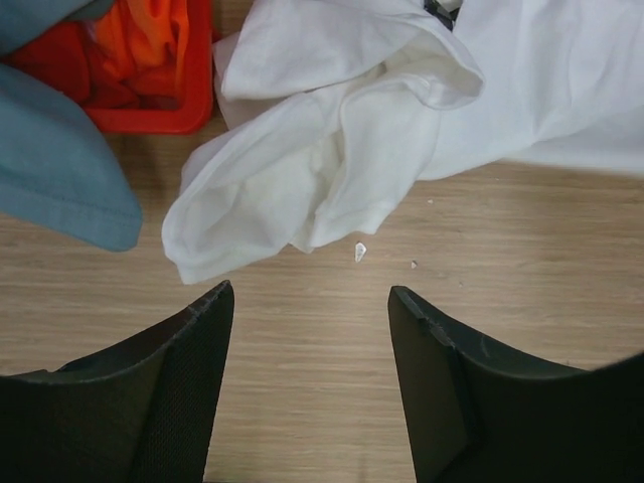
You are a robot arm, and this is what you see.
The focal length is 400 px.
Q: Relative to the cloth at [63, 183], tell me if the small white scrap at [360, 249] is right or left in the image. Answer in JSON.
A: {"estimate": "right"}
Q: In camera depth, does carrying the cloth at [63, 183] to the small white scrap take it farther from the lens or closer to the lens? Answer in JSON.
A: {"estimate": "farther"}
